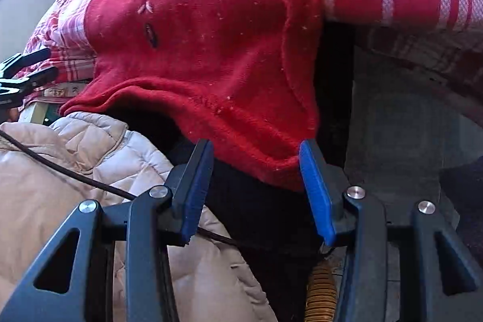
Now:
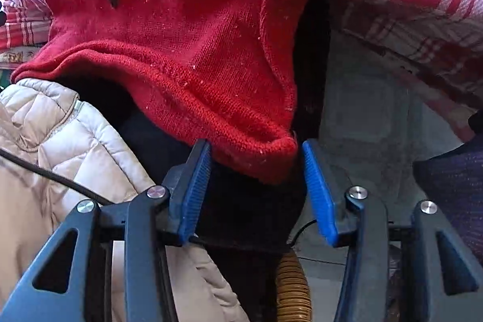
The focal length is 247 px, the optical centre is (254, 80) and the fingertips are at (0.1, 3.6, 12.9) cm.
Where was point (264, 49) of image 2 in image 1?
[288, 78]
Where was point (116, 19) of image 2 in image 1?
[157, 59]
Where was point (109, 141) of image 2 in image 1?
[158, 163]
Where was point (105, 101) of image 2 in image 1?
[152, 130]
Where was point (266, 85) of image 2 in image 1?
[291, 110]
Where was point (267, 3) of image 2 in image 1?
[286, 39]
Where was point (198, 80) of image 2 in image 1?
[233, 109]
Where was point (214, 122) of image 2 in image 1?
[243, 144]
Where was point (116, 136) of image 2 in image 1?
[163, 159]
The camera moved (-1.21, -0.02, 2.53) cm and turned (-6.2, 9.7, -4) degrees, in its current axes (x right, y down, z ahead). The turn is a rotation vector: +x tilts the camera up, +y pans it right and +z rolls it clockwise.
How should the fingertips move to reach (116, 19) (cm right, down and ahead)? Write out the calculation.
Match in image 1: (157, 59)
Lens distortion: too large to triangulate
Depth ≈ 19.9 cm
Right of the camera ≈ -12.9 cm
Down from the camera ≈ -5.6 cm
Offset = (right, down, depth) − fingertips = (-12.9, -5.6, 19.9) − (0.1, 3.6, 12.9) = (-13.0, -9.2, 7.0) cm
Is that point where the fingertips would close? no
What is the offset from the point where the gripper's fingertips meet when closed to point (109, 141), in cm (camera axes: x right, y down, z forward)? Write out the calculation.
Match in image 1: (158, 163)
Lens distortion: significant, but it mostly cancels in the depth
Corrected for the turn = (158, 163) rotated by (6.2, -9.7, 4) degrees = (105, 131)
Disparity in y = 131 − 141 = -10 px
Pixels from centre = 131 − 80 = 51 px
Depth = (focal length × move down − pixels from centre × move ahead) / disparity = (247 × (-0.02) − 51 × 2.53) / (-10) = (-4.94 − 129.03) / (-10) = -133.97 / (-10) = 13.4 cm
Right of the camera ≈ -9.2 cm
Down from the camera ≈ 3.9 cm
Offset = (right, down, depth) − fingertips = (-9.2, 3.9, 13.4) − (0.1, 3.6, 12.9) = (-9.3, 0.3, 0.5) cm
Is that point where the fingertips would close? no
